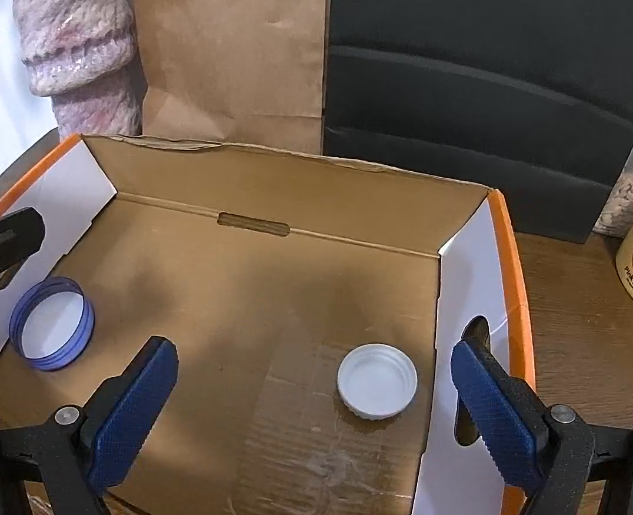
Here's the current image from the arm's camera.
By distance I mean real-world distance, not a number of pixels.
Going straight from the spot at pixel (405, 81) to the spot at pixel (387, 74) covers 1.3 centimetres.
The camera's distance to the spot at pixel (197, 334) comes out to 20.7 centimetres.
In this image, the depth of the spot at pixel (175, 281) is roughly 23.2 centimetres.
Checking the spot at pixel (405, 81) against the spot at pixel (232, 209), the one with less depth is the spot at pixel (405, 81).
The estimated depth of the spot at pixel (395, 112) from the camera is 23.6 centimetres.
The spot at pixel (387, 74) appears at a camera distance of 21.8 centimetres.
